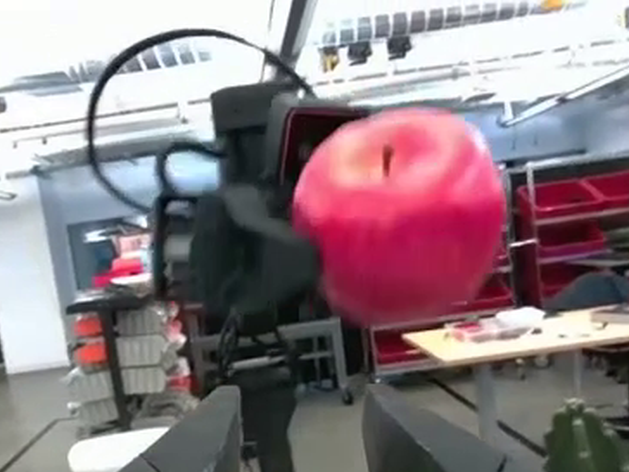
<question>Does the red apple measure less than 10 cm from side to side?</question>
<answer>Yes</answer>
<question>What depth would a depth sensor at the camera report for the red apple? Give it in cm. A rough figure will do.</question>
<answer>20 cm</answer>
